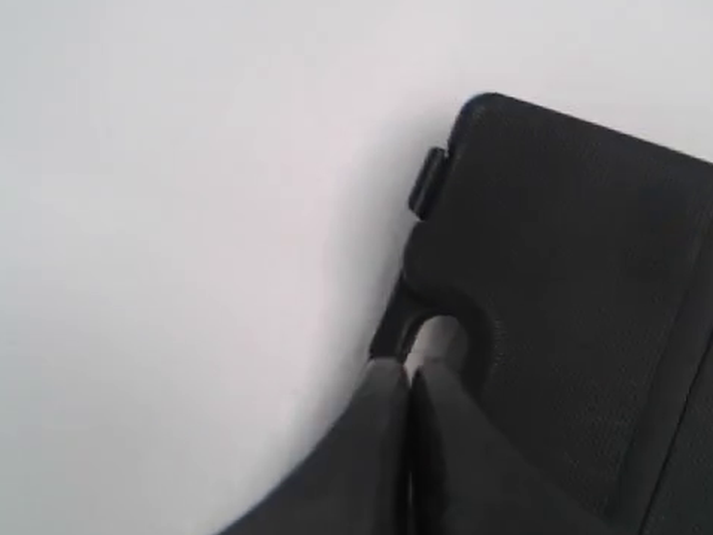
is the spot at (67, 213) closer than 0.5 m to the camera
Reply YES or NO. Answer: YES
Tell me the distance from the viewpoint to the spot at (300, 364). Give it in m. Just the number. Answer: 0.332
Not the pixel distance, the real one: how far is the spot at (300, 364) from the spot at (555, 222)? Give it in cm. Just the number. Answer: 13.6
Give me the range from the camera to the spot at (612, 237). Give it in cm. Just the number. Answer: 24.9
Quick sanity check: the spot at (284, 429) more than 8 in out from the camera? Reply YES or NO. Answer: YES
